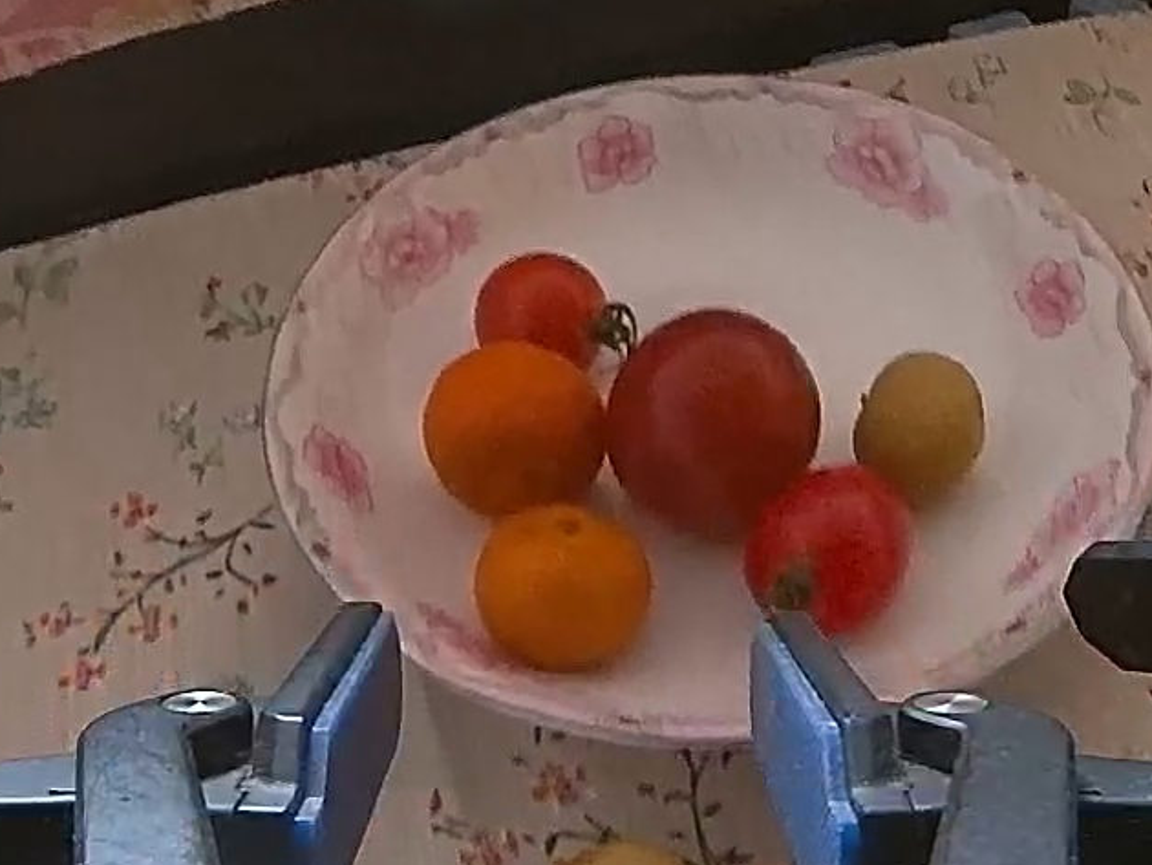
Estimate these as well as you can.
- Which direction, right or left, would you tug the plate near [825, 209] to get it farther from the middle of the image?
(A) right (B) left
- A
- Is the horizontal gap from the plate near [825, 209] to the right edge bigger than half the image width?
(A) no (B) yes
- A
